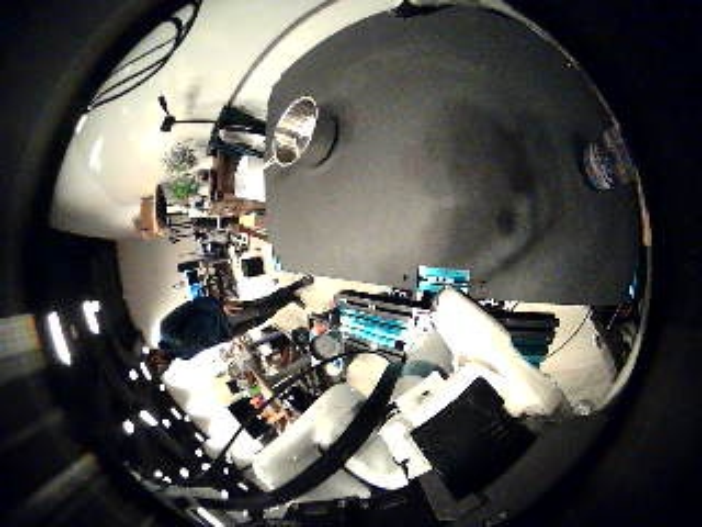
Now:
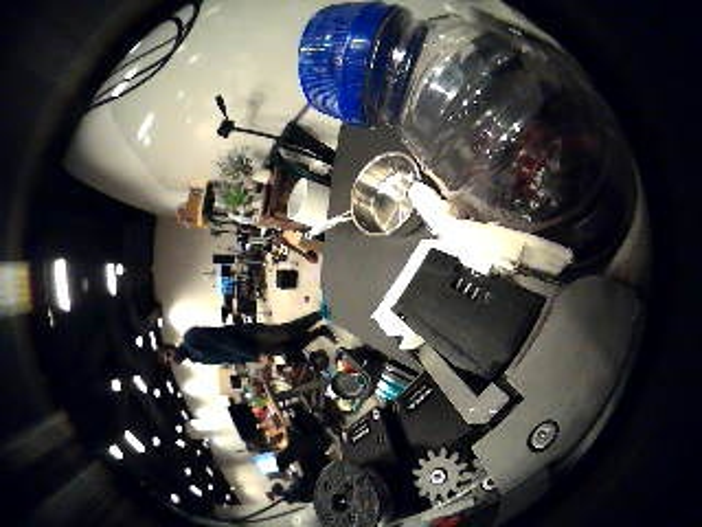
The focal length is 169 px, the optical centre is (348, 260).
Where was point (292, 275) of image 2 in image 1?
[258, 262]
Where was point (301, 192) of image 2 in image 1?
[243, 168]
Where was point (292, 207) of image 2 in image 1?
[238, 185]
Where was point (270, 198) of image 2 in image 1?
[217, 183]
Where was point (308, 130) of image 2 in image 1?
[241, 109]
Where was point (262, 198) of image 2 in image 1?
[209, 185]
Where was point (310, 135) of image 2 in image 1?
[244, 113]
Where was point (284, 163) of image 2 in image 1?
[225, 146]
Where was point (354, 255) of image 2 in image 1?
[289, 197]
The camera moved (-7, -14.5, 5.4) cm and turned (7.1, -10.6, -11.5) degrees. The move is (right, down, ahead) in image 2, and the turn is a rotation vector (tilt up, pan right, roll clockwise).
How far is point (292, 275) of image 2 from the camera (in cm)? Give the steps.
Same point in image 1: (258, 262)
Lens distortion: too large to triangulate
Depth ~ 277.0 cm
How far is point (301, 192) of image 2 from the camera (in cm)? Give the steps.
Same point in image 1: (243, 168)
Lens distortion: too large to triangulate
Depth ~ 111.6 cm
